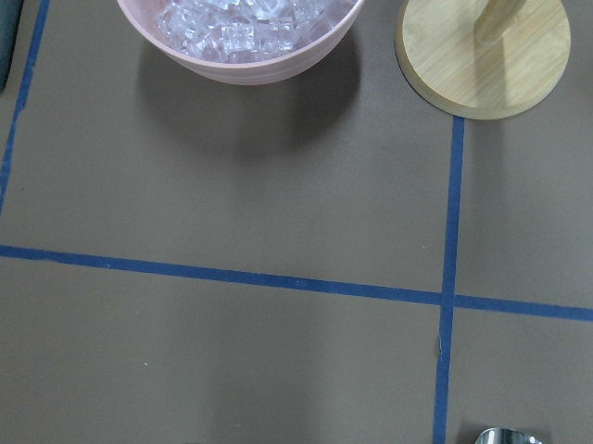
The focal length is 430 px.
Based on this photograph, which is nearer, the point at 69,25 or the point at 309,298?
the point at 309,298

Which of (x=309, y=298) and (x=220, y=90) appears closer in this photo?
(x=309, y=298)

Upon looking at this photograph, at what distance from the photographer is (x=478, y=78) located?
369mm

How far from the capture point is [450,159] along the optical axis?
1.220 feet

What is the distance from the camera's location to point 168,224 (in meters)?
0.376

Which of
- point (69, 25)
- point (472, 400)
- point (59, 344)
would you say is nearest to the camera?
point (472, 400)

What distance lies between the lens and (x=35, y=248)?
37.8cm

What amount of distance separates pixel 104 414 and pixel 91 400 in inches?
0.63

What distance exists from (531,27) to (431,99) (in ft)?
0.348

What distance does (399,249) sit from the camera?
0.362 meters

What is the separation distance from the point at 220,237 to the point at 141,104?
146 mm

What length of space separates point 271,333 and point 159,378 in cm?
10.0

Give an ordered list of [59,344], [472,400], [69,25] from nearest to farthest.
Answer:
1. [472,400]
2. [59,344]
3. [69,25]

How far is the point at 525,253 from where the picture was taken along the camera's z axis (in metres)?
0.356

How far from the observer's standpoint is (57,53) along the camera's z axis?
407 mm

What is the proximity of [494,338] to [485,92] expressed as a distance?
8.12 inches

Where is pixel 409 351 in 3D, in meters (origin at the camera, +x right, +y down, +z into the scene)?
(0.091, 0.107, 0.349)

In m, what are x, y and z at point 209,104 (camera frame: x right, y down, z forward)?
(-0.080, -0.107, 0.391)

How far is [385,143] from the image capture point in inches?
14.84

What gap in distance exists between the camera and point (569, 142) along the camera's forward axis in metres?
0.369

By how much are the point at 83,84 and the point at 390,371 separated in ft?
1.234

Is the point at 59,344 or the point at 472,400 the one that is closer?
the point at 472,400

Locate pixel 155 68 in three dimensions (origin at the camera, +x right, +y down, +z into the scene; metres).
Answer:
(-0.133, -0.142, 0.399)
